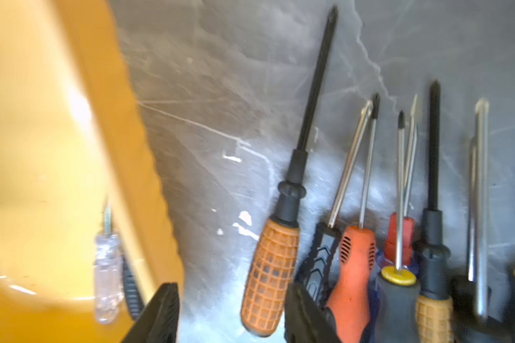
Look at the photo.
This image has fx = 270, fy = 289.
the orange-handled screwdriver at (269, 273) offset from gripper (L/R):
1.0 inches right
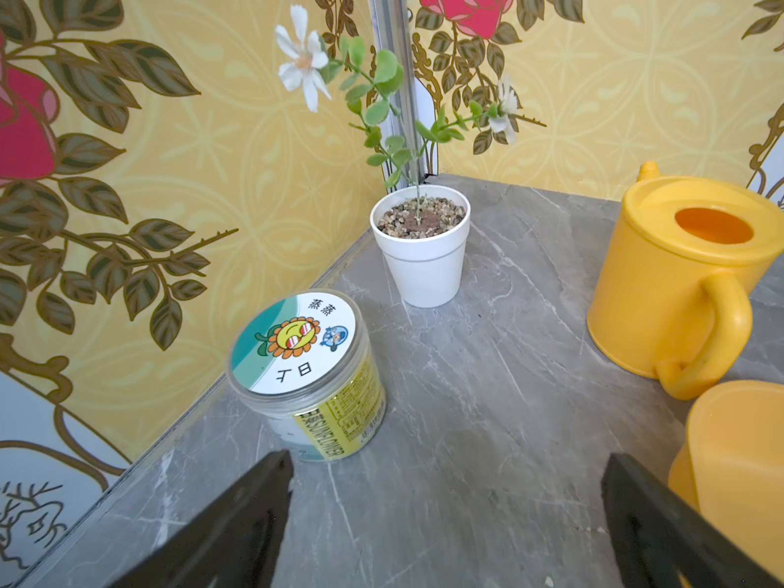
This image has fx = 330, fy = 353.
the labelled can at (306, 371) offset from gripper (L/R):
2.9 inches left
